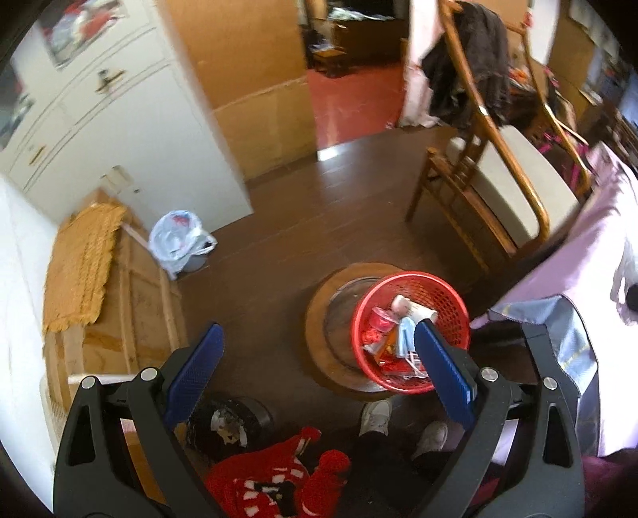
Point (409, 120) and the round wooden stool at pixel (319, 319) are 1.644 m apart.
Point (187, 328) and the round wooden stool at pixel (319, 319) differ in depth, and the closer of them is the round wooden stool at pixel (319, 319).
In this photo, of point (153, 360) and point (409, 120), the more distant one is point (409, 120).
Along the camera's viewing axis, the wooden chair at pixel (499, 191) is 0.549 m out.
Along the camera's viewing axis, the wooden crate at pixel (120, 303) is 0.562 m out.
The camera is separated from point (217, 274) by 1.062 m.
